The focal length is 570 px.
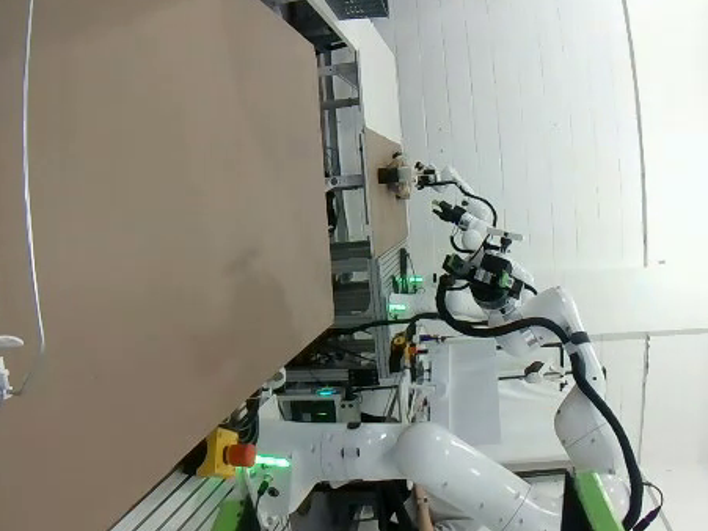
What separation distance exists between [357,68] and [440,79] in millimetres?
1852

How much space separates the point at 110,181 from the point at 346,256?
2209mm

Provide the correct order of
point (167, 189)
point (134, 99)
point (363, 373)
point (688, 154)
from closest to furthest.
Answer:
point (134, 99) → point (167, 189) → point (363, 373) → point (688, 154)

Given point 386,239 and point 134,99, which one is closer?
point 134,99

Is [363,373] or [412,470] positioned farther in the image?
[363,373]

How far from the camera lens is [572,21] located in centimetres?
380.6

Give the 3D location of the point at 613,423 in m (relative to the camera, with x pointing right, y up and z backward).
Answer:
(0.466, -0.278, -0.926)

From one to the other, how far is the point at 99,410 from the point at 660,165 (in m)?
4.189

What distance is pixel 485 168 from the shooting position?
4035 millimetres

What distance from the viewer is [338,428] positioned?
102.0 cm

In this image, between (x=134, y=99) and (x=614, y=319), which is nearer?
(x=134, y=99)

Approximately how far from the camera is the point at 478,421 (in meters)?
2.862

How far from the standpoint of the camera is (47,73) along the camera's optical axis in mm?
392

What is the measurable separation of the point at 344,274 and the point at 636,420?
271.9 centimetres

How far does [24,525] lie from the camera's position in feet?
1.091

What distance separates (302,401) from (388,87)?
67.36 inches

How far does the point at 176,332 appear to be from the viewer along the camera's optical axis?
58.6 cm

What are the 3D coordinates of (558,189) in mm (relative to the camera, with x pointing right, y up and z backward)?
(1464, 570, -3929)

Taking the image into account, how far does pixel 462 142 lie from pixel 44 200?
3896 millimetres

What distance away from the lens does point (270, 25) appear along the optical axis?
88.8 centimetres

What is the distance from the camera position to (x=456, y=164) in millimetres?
4080

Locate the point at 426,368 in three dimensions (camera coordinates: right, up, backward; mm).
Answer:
(377, -537, -2938)

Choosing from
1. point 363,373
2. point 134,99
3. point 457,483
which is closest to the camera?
point 134,99
